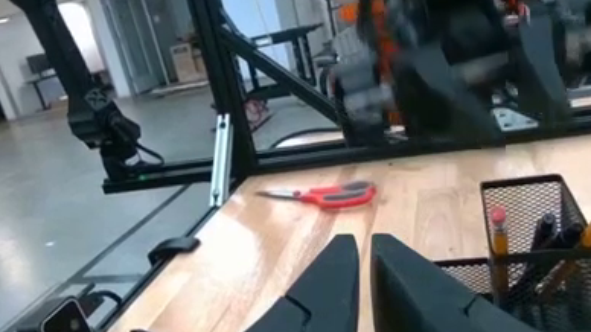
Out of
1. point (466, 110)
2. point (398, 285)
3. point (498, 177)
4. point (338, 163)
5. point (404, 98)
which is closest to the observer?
point (398, 285)

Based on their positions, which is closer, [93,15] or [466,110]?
[466,110]

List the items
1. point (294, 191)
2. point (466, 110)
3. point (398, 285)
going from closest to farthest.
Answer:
1. point (398, 285)
2. point (466, 110)
3. point (294, 191)

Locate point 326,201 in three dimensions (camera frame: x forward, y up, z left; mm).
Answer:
(613, -44, -39)

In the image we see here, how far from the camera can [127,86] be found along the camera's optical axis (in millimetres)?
4932

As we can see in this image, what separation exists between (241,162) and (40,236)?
9.154 feet

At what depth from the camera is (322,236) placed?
542 mm

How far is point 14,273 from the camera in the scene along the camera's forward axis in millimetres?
2671

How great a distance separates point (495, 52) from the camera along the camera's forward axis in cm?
30.5

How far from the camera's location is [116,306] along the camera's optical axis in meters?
0.489

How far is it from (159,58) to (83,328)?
4783 millimetres

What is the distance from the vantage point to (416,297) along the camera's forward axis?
7.2cm

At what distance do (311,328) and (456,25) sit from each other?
0.288 m

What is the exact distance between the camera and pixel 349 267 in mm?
85

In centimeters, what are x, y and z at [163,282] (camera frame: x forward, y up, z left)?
(52.6, -12.3, 13.9)

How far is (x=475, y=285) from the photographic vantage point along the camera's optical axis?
0.369 meters

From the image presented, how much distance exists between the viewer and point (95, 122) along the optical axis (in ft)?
2.562

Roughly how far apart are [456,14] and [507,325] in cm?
28.6

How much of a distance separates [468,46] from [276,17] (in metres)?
4.503

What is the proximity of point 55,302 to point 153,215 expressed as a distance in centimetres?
263.2

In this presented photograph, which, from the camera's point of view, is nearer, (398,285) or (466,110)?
(398,285)

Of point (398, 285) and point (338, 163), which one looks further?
point (338, 163)

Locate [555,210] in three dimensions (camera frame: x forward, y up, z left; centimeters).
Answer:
(32.1, -3.0, -17.3)
